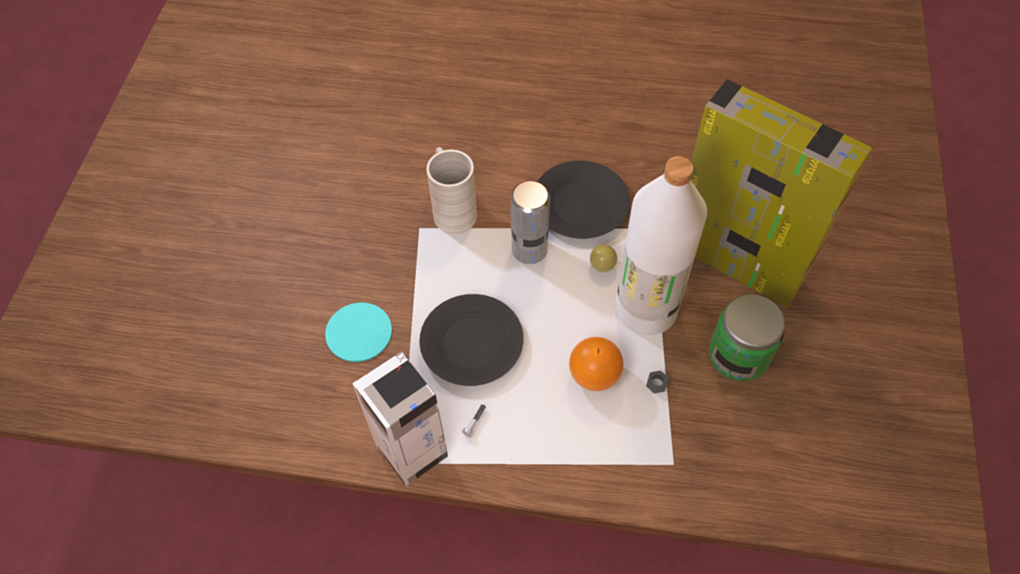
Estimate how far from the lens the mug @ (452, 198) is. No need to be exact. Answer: approximately 1.2 m
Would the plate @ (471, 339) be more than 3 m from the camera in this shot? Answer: no
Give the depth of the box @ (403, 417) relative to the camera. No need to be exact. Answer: approximately 1.0 m
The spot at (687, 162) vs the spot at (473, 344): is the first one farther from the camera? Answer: no
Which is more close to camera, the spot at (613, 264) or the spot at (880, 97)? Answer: the spot at (613, 264)
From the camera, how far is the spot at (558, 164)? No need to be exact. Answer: approximately 1.4 m
